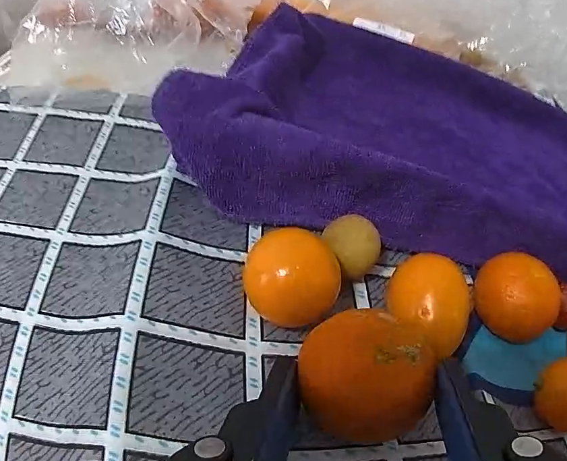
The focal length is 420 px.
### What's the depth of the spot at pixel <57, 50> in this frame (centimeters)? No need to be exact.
23 cm

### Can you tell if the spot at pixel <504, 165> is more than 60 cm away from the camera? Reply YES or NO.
NO

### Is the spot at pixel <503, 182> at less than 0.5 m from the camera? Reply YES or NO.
YES

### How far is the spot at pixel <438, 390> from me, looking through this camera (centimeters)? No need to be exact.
10 cm

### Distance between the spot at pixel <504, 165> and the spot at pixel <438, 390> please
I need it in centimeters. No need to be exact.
21 cm

